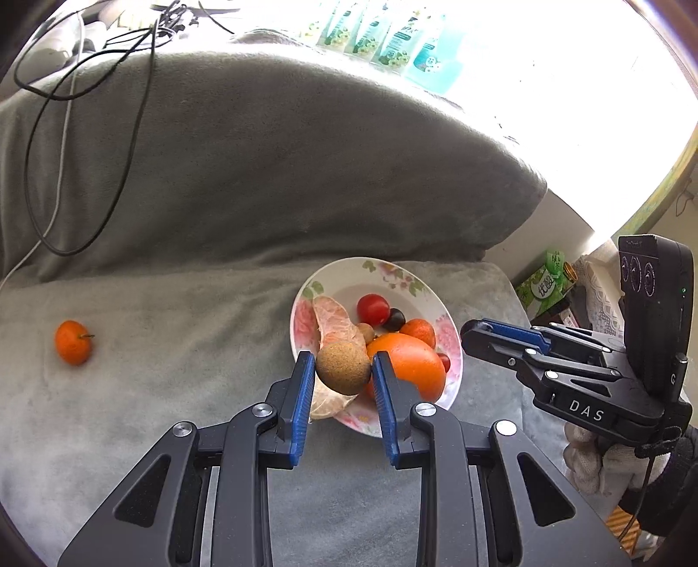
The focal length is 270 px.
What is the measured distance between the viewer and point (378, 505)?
17.0 centimetres

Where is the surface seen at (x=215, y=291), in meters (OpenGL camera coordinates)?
(-0.117, -0.001, -0.226)

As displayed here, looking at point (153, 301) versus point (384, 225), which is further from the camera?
point (384, 225)

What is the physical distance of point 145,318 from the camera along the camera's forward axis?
0.18 meters

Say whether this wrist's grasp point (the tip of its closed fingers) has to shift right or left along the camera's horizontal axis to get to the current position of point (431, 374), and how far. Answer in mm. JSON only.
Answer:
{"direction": "right", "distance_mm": 68}

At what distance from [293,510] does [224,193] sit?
10.52 inches

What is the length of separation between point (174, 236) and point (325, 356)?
0.21m

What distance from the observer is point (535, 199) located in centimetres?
33.7

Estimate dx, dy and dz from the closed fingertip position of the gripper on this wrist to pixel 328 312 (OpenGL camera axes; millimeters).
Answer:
(-13, 16, -92)

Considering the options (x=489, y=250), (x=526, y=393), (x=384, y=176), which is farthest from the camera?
(x=489, y=250)

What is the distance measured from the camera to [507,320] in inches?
14.62

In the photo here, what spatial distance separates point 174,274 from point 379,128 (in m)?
0.23

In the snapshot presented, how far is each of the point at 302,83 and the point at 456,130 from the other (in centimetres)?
15.7

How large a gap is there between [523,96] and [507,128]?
229 millimetres

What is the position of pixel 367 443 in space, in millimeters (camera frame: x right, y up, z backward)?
(20, -132, -203)

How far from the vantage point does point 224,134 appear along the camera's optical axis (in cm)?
16.1

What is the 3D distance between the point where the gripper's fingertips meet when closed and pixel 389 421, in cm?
5.8

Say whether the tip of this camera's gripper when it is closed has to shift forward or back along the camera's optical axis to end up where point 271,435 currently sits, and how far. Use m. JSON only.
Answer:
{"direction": "back", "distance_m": 0.059}

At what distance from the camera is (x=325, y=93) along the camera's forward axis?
15.9 centimetres

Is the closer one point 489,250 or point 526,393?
point 526,393

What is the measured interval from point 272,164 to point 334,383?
0.582ft

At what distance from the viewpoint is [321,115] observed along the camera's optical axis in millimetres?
175

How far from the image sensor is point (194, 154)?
164 millimetres

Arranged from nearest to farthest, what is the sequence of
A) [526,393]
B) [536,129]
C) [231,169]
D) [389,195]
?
1. [231,169]
2. [389,195]
3. [526,393]
4. [536,129]

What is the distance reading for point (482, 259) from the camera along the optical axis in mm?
483

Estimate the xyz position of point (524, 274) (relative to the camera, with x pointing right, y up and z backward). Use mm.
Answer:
(544, 45, -678)
